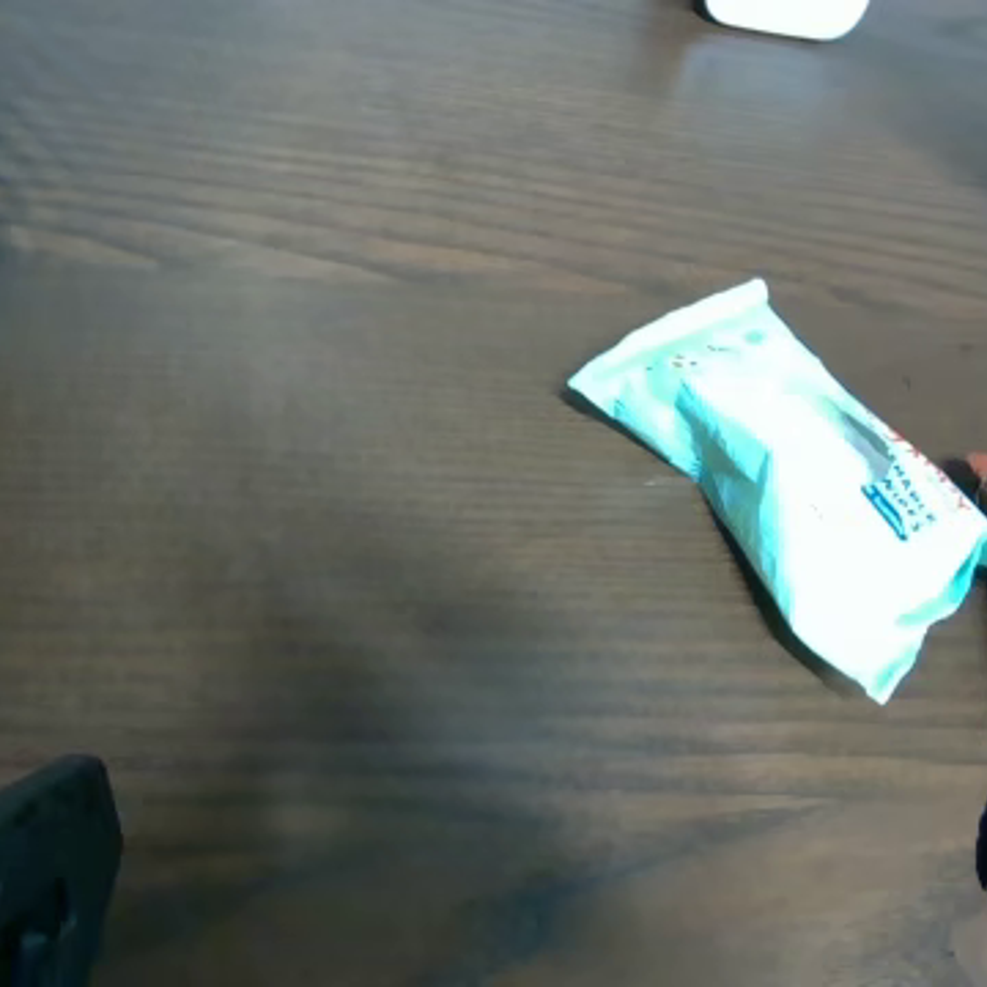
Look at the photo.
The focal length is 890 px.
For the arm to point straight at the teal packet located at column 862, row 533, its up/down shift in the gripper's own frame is 3.7 cm down.
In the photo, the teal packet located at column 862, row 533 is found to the right of the gripper.
